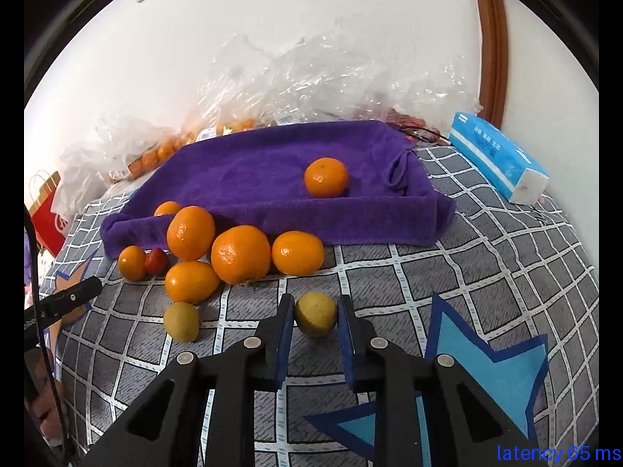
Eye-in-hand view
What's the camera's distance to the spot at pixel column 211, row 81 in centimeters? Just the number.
29.9
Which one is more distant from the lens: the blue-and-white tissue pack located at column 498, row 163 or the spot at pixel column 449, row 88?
spot at pixel column 449, row 88
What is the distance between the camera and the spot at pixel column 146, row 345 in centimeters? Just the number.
11.5
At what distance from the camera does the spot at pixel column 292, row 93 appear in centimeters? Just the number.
30.0
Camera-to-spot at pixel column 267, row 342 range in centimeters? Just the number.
8.0
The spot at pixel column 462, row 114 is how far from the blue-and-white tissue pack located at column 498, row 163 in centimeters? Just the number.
10.3
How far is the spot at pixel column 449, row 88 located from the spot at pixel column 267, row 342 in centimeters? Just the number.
48.2
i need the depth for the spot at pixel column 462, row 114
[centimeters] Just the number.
23.2
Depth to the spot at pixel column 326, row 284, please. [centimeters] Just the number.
14.8
